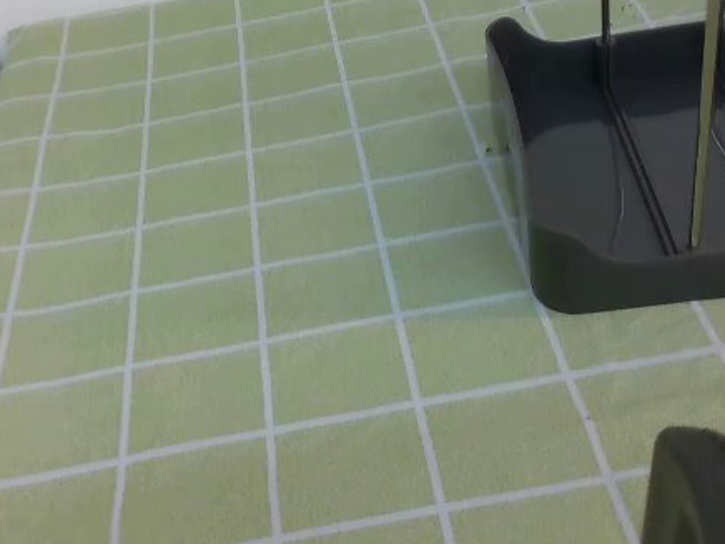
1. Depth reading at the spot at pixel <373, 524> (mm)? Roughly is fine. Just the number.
309
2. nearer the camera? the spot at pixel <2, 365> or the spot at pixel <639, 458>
spot at pixel <639, 458>
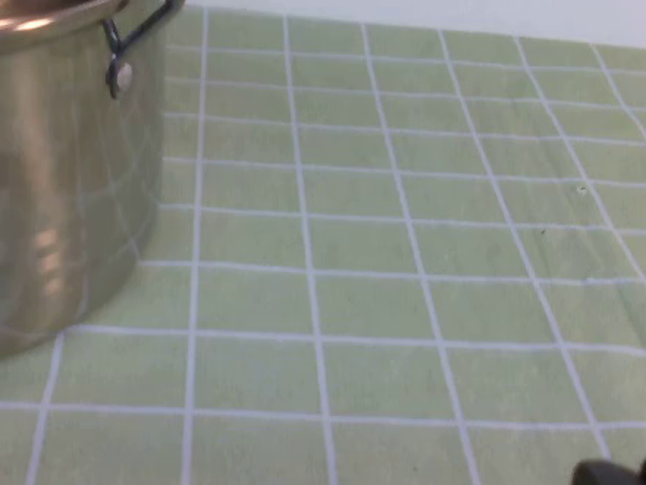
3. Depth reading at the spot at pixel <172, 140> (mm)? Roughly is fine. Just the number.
458
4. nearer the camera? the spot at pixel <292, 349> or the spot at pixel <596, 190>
spot at pixel <292, 349>
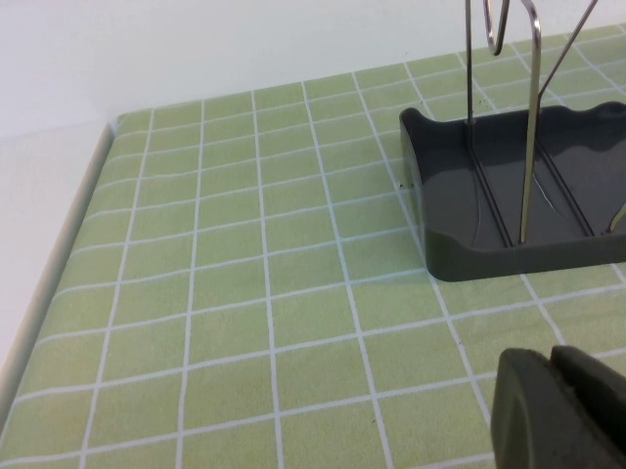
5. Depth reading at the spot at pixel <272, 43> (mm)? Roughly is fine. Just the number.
592
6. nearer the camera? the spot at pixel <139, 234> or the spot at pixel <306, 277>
spot at pixel <306, 277>
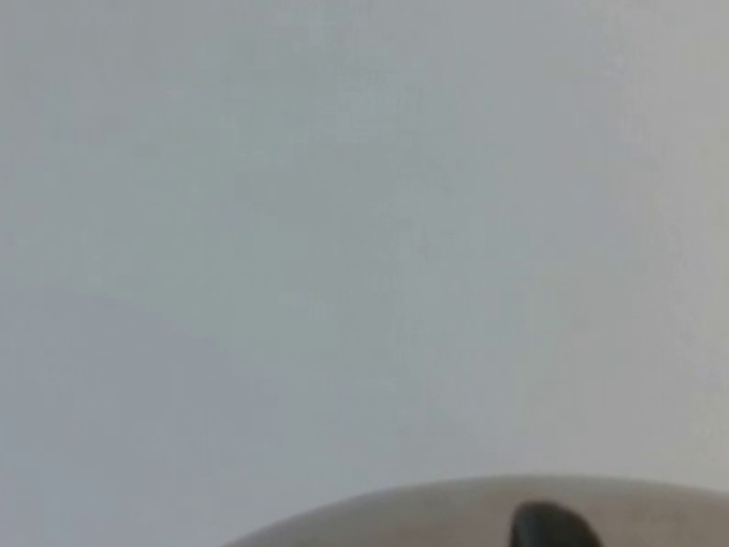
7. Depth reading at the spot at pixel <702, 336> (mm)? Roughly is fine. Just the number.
468
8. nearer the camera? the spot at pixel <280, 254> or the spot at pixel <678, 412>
spot at pixel <678, 412>
